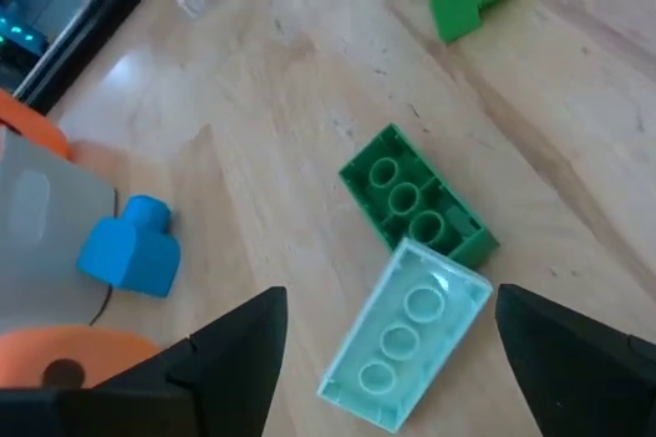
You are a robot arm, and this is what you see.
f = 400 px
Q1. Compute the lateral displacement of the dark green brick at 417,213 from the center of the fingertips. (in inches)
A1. Right by 0.5 in

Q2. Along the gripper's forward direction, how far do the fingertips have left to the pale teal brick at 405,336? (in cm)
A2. 1.8 cm

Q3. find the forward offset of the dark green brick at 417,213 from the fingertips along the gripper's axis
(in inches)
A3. 1.8 in

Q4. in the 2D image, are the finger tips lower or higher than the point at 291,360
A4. Higher

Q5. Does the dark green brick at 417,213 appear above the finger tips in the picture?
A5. Yes

